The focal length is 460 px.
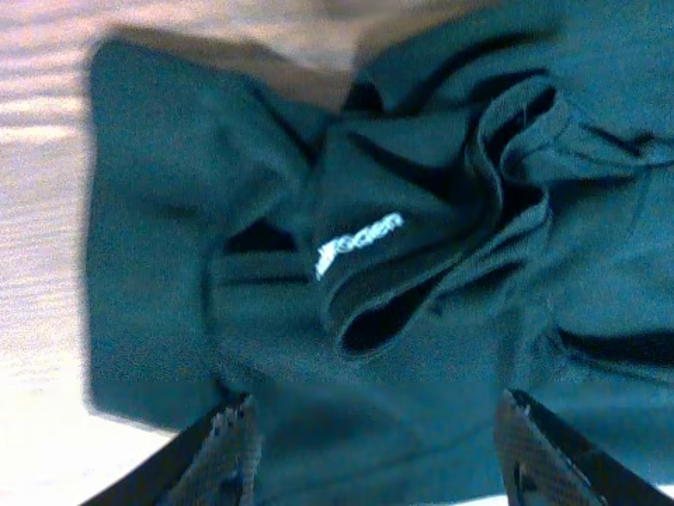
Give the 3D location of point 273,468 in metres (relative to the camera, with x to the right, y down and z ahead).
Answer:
(-0.034, 0.117, 0.251)

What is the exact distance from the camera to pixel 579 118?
18.8 centimetres

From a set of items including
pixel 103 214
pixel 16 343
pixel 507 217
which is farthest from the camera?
pixel 16 343

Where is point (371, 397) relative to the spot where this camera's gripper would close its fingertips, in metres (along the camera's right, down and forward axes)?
(0.009, 0.037, 0.129)

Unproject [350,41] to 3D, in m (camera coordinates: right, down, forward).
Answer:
(0.006, -0.093, 0.199)

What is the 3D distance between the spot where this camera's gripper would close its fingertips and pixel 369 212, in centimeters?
9.7

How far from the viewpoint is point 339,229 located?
179 millimetres

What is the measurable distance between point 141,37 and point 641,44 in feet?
0.715

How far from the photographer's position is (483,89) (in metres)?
0.183

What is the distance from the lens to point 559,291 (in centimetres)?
20.6

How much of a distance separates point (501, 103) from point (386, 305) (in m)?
0.092

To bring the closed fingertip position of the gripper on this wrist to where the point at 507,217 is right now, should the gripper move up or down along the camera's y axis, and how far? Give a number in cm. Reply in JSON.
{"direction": "up", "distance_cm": 4.7}

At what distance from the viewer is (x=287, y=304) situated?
21.0 cm

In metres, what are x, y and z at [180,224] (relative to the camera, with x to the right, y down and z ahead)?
(-0.074, -0.014, 0.224)

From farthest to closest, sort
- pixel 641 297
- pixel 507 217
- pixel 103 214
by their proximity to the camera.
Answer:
pixel 103 214 → pixel 641 297 → pixel 507 217

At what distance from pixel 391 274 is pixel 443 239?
0.025 meters

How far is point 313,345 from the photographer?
20.8cm

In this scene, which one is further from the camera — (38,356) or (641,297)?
(38,356)

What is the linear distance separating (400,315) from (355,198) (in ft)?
0.160

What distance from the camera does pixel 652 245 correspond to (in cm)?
19.9

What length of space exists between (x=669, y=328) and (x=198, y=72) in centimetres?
24.8

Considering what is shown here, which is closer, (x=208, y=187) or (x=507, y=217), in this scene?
(x=507, y=217)

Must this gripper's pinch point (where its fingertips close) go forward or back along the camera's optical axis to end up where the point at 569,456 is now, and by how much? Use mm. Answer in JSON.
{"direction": "back", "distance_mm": 33}

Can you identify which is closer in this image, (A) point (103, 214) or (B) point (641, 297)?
(B) point (641, 297)

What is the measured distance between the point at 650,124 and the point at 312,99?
150 millimetres

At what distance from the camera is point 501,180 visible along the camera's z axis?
17.6cm

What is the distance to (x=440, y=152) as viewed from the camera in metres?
0.183
